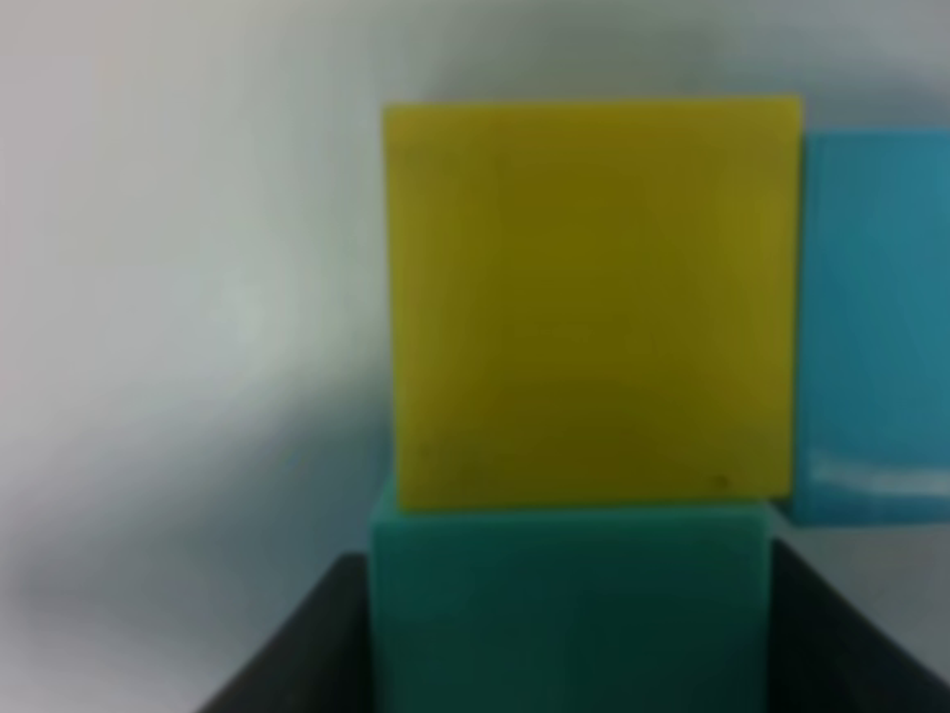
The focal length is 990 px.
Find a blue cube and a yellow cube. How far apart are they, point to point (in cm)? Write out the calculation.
Blue cube: at (916, 320), depth: about 10.7 cm
Yellow cube: at (588, 295), depth: about 10.4 cm
Difference across the image: about 3.5 cm
Depth difference = 10.7 - 10.4 = 0.3 cm
Total distance = sqrt(difference across the image^2 + depth difference^2) = sqrt(3.5^2 + 0.3^2) = 3.5 cm
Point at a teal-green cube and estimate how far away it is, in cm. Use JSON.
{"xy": [572, 608], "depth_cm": 11.0}
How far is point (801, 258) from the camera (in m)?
0.105
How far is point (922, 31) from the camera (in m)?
0.137
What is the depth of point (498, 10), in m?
0.133
